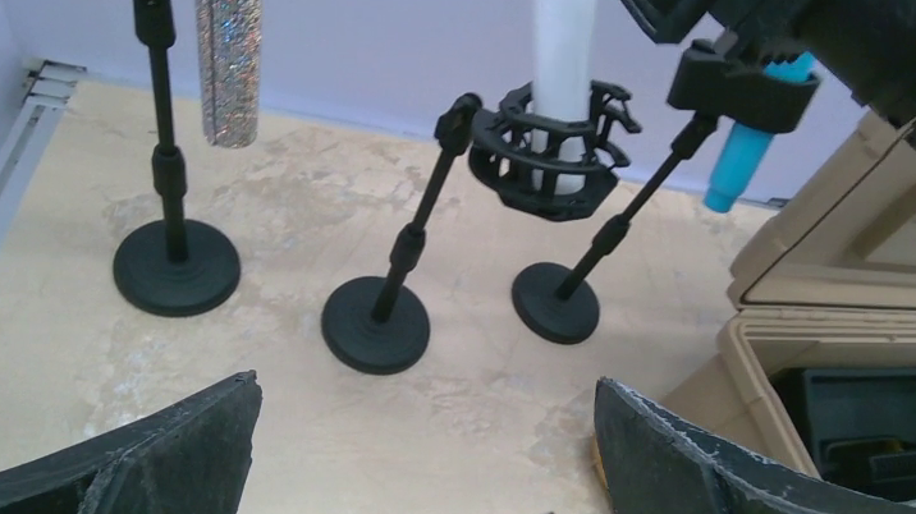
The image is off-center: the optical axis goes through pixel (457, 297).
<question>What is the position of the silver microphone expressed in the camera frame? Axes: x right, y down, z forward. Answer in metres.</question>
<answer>(-0.150, -0.151, 0.352)</answer>
